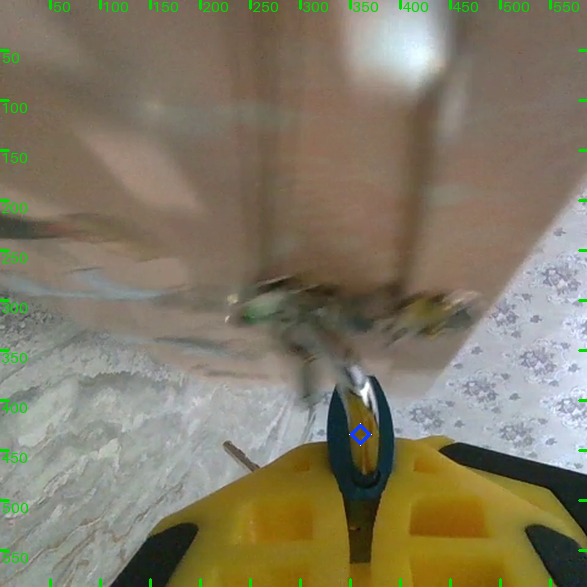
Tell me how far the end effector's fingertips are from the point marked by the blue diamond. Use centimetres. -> I estimate 1.6 cm.
